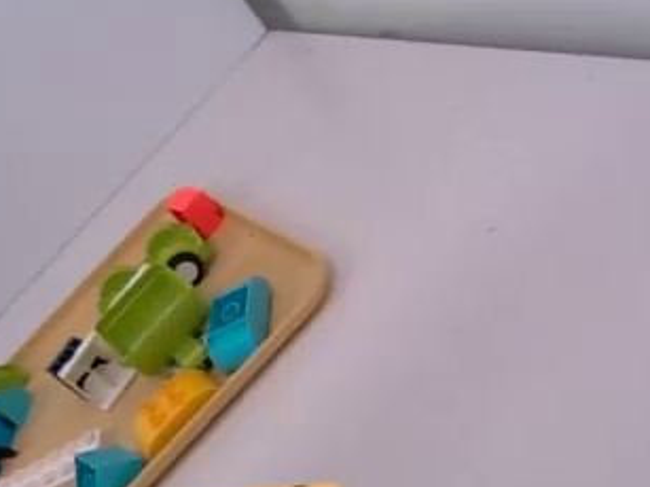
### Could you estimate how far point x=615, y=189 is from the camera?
42.6cm

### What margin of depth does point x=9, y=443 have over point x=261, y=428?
14.6cm

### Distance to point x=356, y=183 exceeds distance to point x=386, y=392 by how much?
15.4cm

